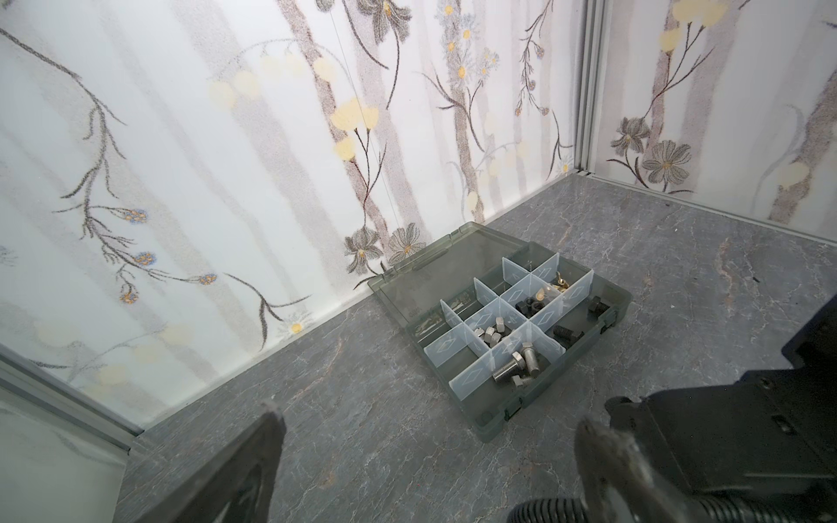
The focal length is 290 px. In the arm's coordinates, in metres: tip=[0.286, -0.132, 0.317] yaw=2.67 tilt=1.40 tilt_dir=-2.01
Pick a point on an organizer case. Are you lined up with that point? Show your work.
Organizer case: at (491, 427)
Going straight down, the gripper lands: below the image
Gap right in the image ~ 0.023 m
Gap up in the image ~ 0.115 m
Image right, in the arm's axes = (cos(yaw), sin(yaw)) = (cos(2.67), sin(2.67)) = (-0.891, 0.454)
Image up, in the arm's axes = (-sin(yaw), cos(yaw)) = (-0.454, -0.891)
Move = gap right * image right + gap up * image up = 0.023 * (-0.891, 0.454) + 0.115 * (-0.454, -0.891) = (-0.073, -0.092) m
Target = tip + move = (0.286, -0.132) + (-0.073, -0.092) = (0.213, -0.224) m
Length of the move = sqrt((-0.073)**2 + (-0.092)**2) = 0.117 m
Lined up (within 0.02 m)? 0.117 >= 0.02, so no
